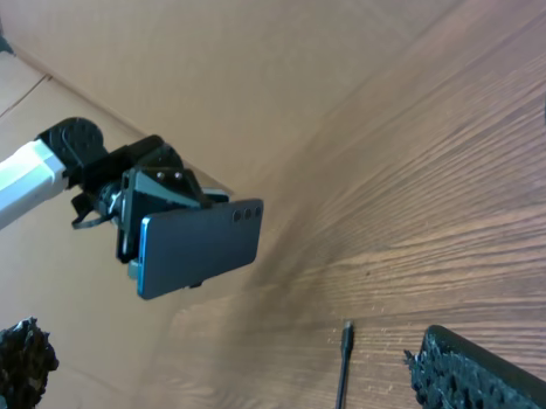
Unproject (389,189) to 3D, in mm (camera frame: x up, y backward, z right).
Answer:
(16, -434, 128)

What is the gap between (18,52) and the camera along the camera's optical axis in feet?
3.321

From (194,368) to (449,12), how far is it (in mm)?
684

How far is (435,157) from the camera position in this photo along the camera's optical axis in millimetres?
395

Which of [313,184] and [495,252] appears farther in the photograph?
[313,184]

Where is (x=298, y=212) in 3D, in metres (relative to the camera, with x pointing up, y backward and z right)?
(-0.012, -0.628, 0.041)

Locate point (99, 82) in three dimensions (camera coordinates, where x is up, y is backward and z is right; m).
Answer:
(0.329, -0.978, -0.465)

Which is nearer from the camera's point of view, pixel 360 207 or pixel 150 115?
pixel 360 207

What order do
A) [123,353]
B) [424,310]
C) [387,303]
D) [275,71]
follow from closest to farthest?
[424,310] → [387,303] → [275,71] → [123,353]

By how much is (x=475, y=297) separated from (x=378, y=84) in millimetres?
430

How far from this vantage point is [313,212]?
1.896 ft

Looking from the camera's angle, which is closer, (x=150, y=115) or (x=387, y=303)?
(x=387, y=303)

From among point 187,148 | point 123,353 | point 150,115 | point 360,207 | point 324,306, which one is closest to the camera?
point 324,306

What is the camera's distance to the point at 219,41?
72.5cm

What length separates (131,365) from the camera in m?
0.921

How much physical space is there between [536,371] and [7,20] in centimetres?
121.7

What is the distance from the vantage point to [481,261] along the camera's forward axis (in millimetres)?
286

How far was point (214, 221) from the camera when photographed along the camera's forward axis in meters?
0.353

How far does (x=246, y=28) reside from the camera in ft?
2.230

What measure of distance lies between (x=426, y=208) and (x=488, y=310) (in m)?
0.123

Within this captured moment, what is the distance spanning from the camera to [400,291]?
0.337 m

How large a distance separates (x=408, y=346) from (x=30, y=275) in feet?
3.003

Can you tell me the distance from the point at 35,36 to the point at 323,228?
0.924m
